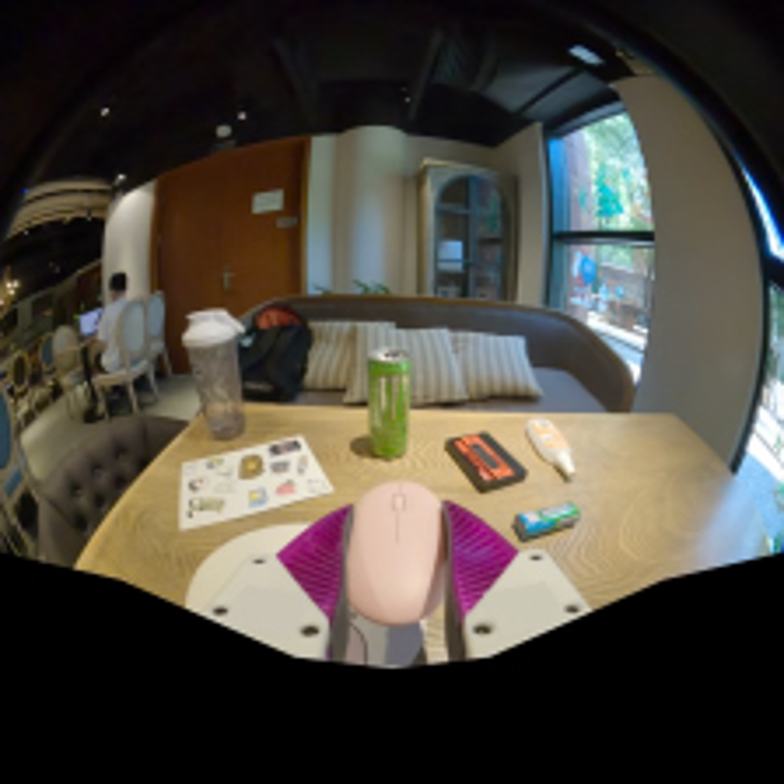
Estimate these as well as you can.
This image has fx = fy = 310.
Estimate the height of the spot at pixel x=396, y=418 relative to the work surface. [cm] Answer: Approx. 6.9 cm
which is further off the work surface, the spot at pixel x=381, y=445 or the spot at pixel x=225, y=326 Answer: The spot at pixel x=225, y=326
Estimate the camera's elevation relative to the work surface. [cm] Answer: Approx. 27.0 cm
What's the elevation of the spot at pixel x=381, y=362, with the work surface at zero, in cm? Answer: Approx. 14.5 cm
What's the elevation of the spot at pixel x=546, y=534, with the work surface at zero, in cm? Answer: Approx. 0.0 cm
